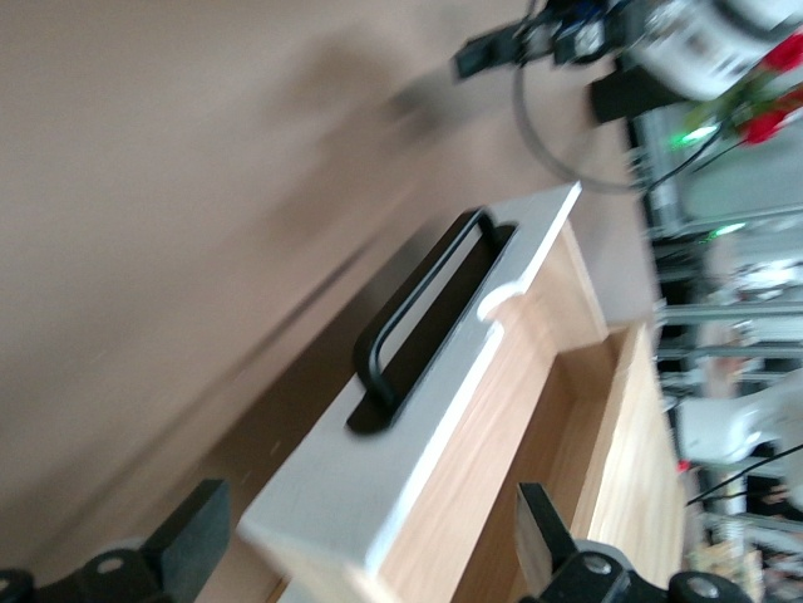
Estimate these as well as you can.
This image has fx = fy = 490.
What forward advance puts the fingertips level with the handle? I need it in millimeters. 85mm.
